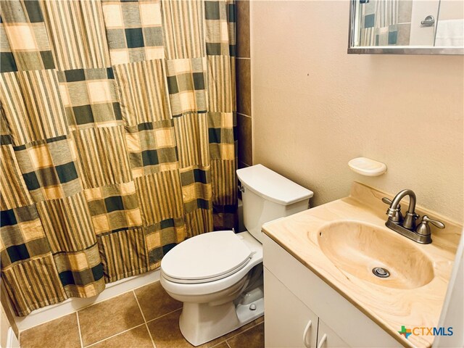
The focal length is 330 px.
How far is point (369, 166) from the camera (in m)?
1.245
